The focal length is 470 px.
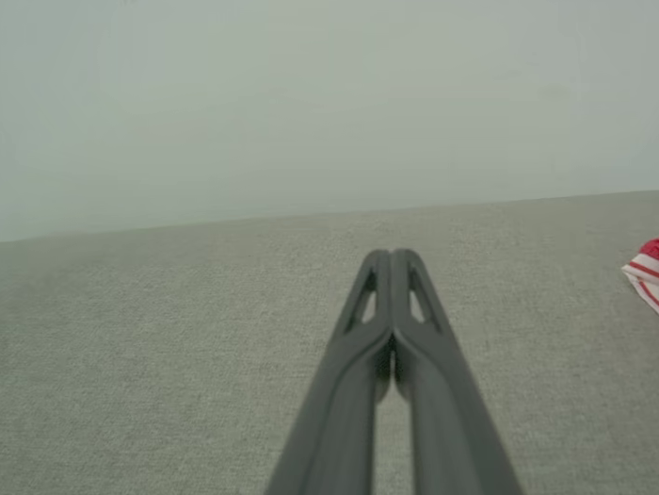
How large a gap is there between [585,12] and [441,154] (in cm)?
24.9

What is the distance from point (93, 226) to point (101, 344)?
543 mm

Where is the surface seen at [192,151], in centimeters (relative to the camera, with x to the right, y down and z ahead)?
(-20.5, -14.6, 71.7)

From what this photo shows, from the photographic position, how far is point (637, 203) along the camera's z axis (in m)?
0.407

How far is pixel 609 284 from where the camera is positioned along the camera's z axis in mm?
303

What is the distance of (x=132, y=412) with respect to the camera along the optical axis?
285mm

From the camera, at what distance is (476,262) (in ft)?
1.163

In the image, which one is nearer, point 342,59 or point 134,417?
point 134,417

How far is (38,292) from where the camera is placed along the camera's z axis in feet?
1.489

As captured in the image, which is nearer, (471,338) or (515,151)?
(471,338)

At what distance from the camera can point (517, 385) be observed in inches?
9.60

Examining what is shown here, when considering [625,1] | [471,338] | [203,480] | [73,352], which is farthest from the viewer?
[625,1]

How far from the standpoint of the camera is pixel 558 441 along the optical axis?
0.695 feet

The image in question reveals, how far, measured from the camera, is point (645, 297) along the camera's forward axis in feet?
0.928

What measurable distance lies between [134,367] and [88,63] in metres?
0.545

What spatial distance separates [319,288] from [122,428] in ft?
0.513

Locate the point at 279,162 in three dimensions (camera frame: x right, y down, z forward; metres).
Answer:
(-0.074, -0.128, 0.696)

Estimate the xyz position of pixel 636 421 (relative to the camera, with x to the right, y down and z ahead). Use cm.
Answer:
(15.2, 8.7, 21.1)

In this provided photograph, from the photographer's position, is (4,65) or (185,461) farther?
(4,65)

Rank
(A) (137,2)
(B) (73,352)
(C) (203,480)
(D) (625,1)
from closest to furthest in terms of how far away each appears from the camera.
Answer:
1. (C) (203,480)
2. (B) (73,352)
3. (D) (625,1)
4. (A) (137,2)

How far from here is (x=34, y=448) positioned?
0.277 meters

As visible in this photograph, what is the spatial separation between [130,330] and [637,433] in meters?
0.335

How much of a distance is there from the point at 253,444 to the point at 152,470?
0.052 m
